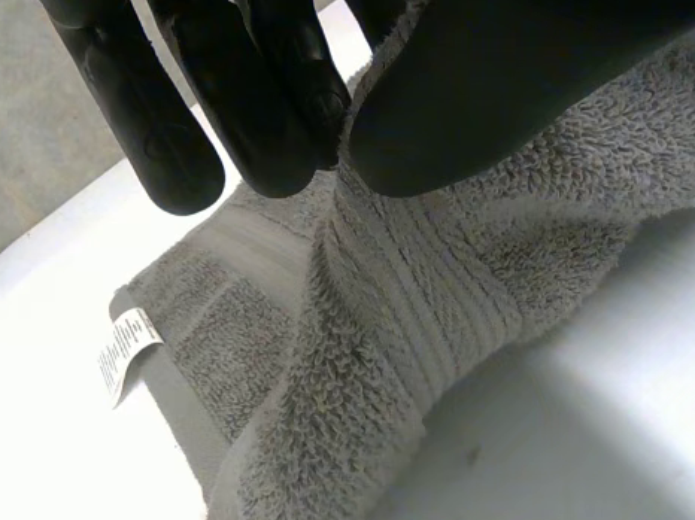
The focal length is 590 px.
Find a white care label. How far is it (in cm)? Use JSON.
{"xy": [134, 333], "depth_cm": 33.0}
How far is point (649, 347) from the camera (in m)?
0.17
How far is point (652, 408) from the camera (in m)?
0.15
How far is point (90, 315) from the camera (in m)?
0.40
